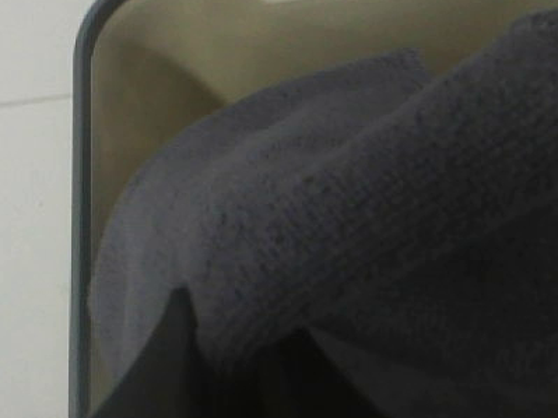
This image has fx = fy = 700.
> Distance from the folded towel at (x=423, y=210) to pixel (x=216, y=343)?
35 millimeters
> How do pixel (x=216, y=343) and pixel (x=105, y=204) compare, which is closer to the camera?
Pixel (x=216, y=343)
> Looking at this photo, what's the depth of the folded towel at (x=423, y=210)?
102 millimeters
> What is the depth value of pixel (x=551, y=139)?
96 millimeters
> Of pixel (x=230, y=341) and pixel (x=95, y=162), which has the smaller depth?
Pixel (x=230, y=341)
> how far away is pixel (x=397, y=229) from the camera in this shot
103 millimeters
